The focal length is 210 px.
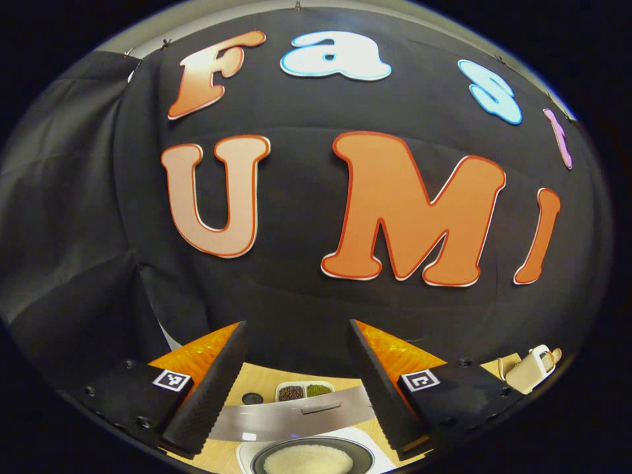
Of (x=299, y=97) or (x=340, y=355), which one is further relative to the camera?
(x=340, y=355)

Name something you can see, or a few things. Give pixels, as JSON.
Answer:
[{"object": "open cooker", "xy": [309, 457]}]

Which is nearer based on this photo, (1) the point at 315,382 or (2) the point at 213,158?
(2) the point at 213,158

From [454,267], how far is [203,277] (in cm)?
58.2

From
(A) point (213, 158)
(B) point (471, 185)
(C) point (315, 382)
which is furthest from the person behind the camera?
(C) point (315, 382)

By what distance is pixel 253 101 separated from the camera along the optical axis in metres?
0.33

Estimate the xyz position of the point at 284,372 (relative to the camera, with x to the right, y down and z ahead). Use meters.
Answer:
(-0.081, 0.451, 0.490)

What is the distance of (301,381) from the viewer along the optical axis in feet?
1.52

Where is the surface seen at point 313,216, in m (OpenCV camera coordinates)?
(-0.005, -0.040, 0.371)

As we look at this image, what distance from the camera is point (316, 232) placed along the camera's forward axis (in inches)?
14.78

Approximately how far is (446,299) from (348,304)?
21.2cm

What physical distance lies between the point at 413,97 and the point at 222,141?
1.332 feet

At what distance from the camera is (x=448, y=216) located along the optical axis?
333 mm

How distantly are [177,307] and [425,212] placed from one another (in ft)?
2.57

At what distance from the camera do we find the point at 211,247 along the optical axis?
433 millimetres

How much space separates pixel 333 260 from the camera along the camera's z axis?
37.6cm

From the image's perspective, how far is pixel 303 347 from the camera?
426mm

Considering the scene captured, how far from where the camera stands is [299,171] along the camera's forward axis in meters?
0.36
